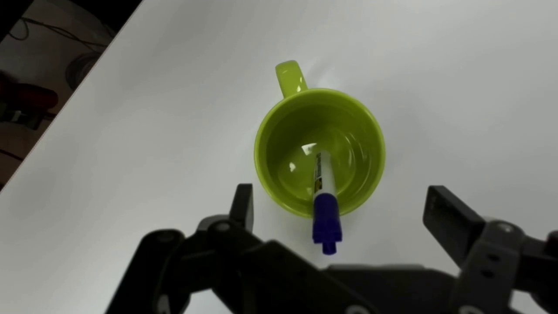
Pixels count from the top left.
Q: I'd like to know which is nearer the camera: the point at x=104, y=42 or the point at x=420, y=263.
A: The point at x=420, y=263.
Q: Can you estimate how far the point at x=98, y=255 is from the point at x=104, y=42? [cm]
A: Approximately 101.5 cm.
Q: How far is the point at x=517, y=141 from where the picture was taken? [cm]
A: Approximately 28.9 cm.
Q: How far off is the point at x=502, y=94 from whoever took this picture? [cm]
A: Approximately 29.4 cm.
